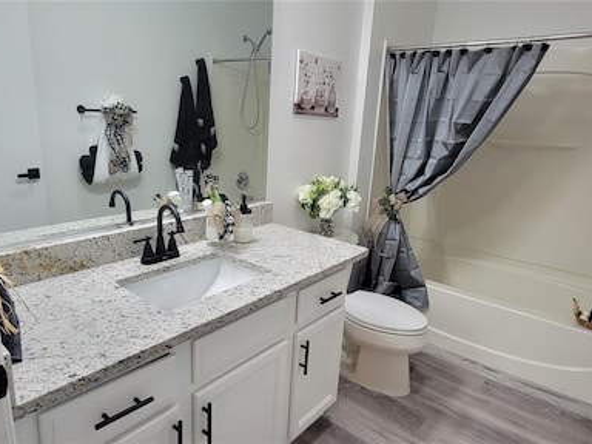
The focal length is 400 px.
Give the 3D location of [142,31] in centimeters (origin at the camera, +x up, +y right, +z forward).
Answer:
(73, -59, 151)

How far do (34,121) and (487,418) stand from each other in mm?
2284

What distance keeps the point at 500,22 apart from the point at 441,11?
1.27 feet

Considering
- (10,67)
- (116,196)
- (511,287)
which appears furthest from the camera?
(511,287)

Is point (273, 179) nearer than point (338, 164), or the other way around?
point (273, 179)

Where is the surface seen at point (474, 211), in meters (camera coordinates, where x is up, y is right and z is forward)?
(0.07, 1.30, 3.03)

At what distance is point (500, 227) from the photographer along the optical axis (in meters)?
2.94

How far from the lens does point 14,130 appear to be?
1239 millimetres

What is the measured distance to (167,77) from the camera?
1.60m

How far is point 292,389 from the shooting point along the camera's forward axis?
1488mm

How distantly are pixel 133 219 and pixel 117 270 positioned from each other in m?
0.27

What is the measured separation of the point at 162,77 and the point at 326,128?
96cm

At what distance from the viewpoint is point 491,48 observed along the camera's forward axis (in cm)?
207

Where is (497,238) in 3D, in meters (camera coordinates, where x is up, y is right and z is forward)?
(-0.12, 1.44, 2.97)

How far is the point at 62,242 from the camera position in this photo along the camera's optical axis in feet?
4.07

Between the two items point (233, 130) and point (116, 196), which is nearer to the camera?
point (116, 196)

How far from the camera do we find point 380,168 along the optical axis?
2642mm

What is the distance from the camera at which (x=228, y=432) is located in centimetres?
124

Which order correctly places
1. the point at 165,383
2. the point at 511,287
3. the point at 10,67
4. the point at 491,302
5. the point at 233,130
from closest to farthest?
the point at 165,383 → the point at 10,67 → the point at 233,130 → the point at 491,302 → the point at 511,287

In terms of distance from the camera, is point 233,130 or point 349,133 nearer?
point 233,130

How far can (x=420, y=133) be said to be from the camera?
2329 millimetres

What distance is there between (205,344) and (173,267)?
420 millimetres

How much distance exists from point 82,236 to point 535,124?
2.76 meters
